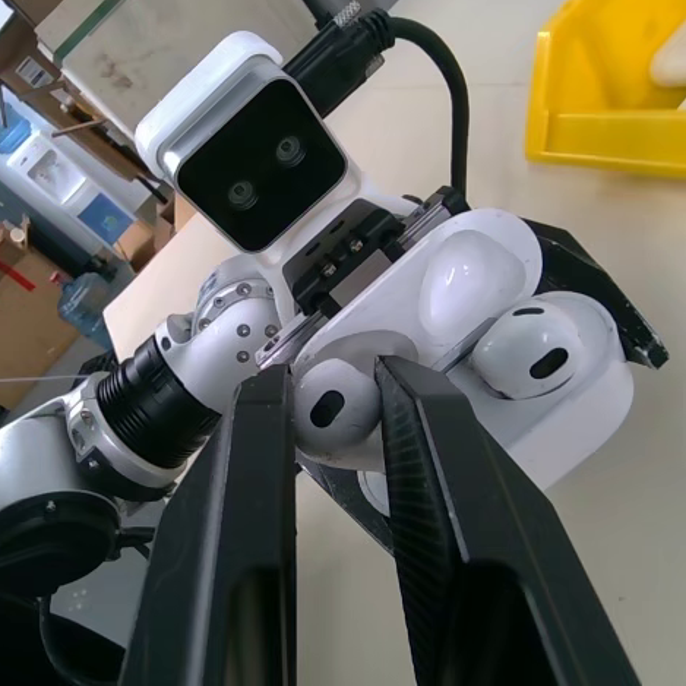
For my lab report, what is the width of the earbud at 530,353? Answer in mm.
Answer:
21 millimeters
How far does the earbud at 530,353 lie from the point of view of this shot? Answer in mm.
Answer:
113 millimeters
